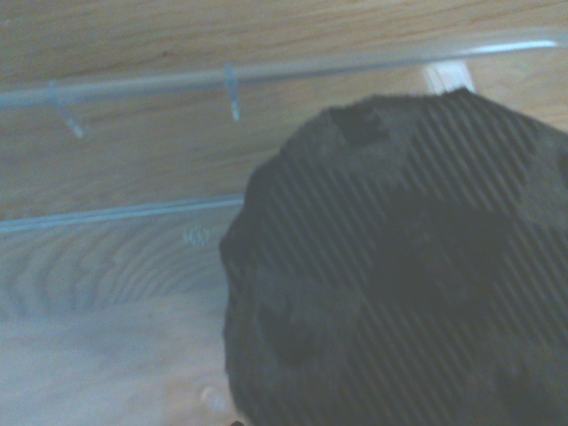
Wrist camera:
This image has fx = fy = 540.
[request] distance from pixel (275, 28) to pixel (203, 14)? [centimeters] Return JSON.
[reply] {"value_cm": 2.2}
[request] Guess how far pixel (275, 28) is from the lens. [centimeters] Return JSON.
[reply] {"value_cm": 16.4}
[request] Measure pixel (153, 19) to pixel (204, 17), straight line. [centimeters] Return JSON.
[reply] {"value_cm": 1.5}
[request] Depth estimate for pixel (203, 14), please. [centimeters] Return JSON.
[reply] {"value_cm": 16.2}
